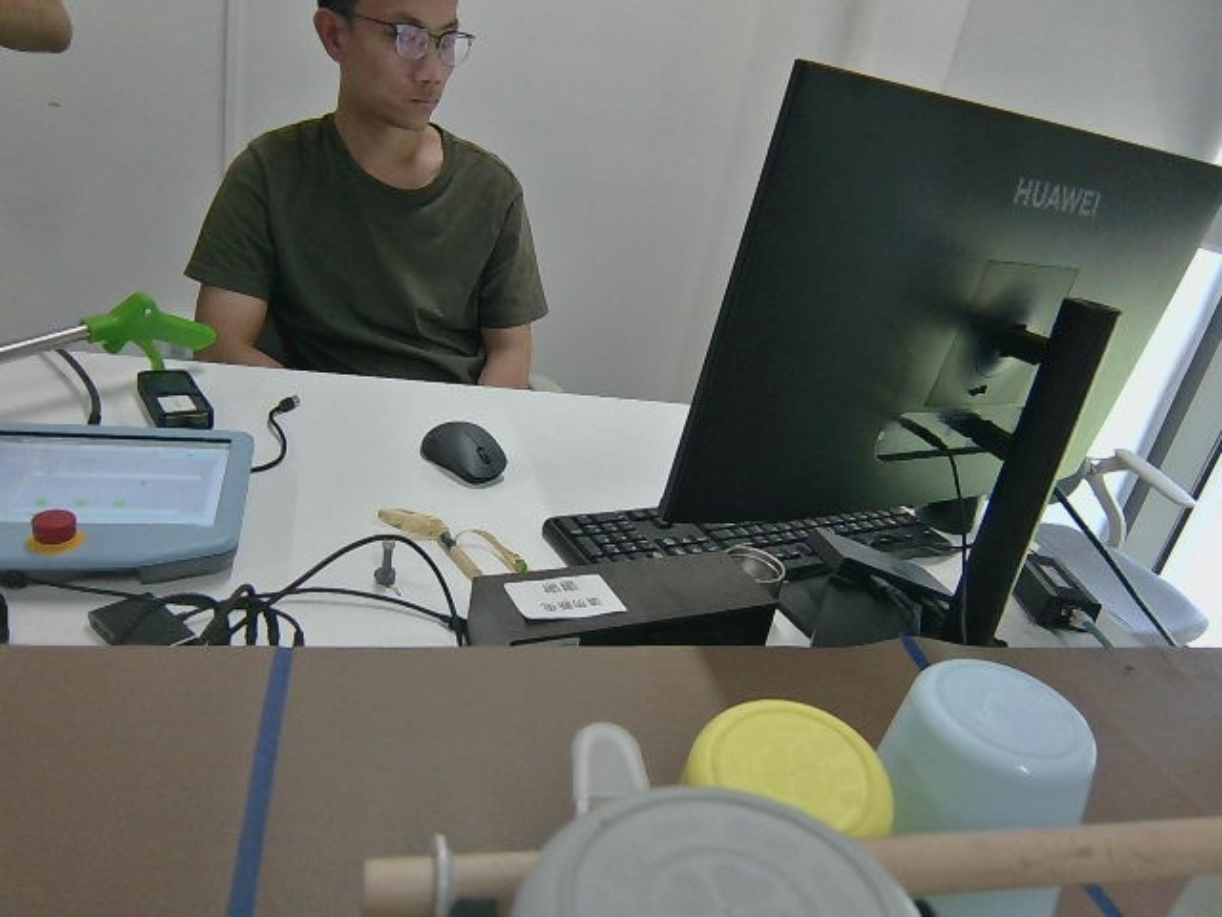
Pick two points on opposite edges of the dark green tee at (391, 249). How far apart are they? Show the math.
Real size ≈ 48.8 cm
Endpoints: (202, 229), (536, 266)
Apparent size = √((536 − 202)² + (266 − 229)²) = 336 px
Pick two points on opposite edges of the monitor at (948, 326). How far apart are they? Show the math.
Real size ≈ 30.9 cm
Endpoints: (894, 505), (1013, 114)
Apparent size = √((1013 − 894)² + (505 − 114)²) = 409 px
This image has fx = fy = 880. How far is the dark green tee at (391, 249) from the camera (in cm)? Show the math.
Depth = focal length × real size / apparent size = 880 × 48.8 / 336 = 127.8 cm
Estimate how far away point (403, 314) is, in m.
1.329
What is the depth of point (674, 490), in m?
0.627
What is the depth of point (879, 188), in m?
0.563
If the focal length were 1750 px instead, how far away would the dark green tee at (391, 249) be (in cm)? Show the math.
Depth = focal length × real size / apparent size = 1750 × 48.8 / 336 = 254.2 cm
